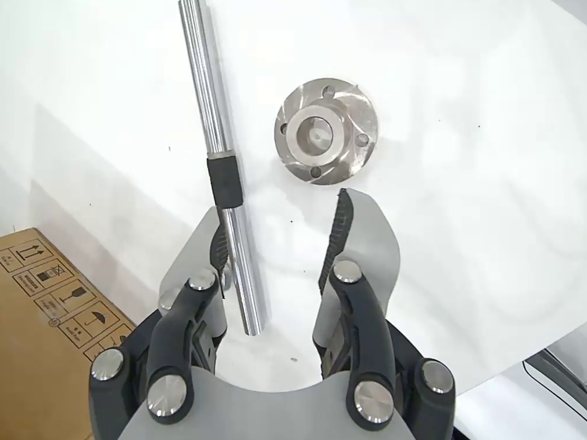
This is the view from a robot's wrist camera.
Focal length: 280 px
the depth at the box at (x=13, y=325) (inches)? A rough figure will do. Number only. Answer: 9
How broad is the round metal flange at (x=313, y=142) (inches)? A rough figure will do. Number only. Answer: 2
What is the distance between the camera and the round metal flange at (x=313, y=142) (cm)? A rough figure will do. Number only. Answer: 15
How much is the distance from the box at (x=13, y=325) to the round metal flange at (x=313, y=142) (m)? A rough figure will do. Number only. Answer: 0.31
